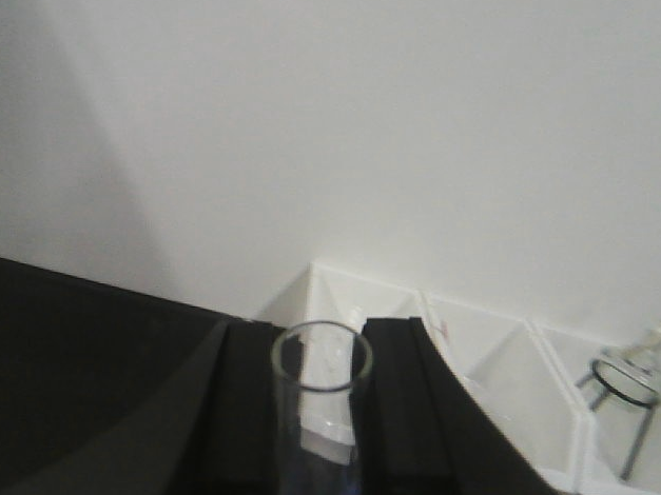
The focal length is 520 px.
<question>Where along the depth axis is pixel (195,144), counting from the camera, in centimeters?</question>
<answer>Around 62.4 centimeters.</answer>
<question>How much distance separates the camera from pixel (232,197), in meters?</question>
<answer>About 0.655 meters from the camera.</answer>
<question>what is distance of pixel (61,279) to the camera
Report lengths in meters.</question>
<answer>It's roughly 0.689 meters from the lens.</answer>
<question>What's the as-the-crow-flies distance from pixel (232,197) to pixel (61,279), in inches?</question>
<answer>The distance is about 10.1 inches.</answer>
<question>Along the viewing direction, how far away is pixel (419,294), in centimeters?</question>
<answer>70.5 centimeters from the camera.</answer>
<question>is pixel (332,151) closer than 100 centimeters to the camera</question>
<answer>yes</answer>
